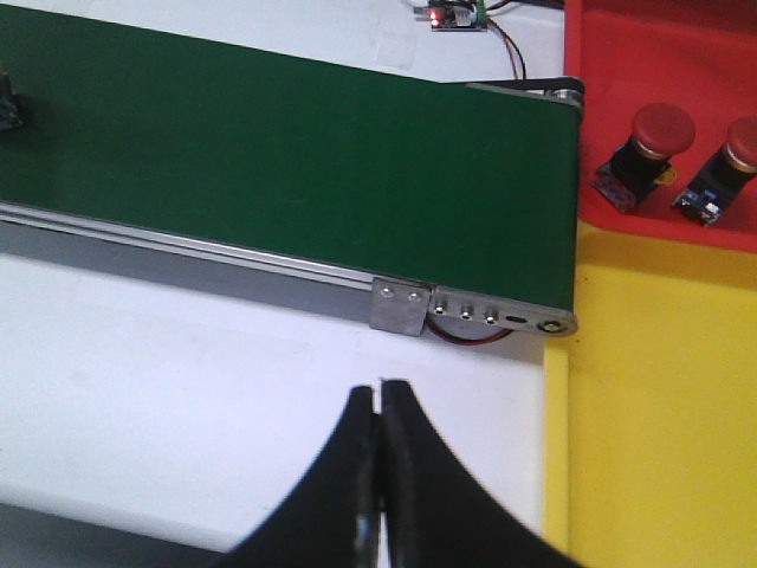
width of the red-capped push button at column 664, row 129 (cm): 3.8
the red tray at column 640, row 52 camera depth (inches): 19.6
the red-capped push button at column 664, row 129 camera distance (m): 0.362
